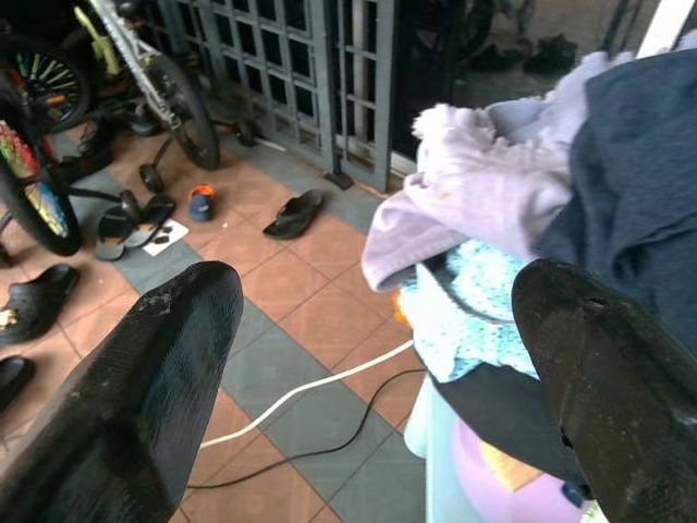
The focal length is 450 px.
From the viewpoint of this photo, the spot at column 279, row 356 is 97.8 cm away.
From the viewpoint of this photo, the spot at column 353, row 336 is 100.4 cm away.
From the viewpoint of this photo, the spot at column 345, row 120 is 125.3 cm away.
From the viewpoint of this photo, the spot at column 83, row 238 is 122.8 cm away.
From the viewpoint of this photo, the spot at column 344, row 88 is 119.6 cm away.
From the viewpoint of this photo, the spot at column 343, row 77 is 117.8 cm away.
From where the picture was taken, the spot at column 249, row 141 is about 146.8 cm away.
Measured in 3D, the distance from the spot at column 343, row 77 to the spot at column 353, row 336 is 69.2 cm.
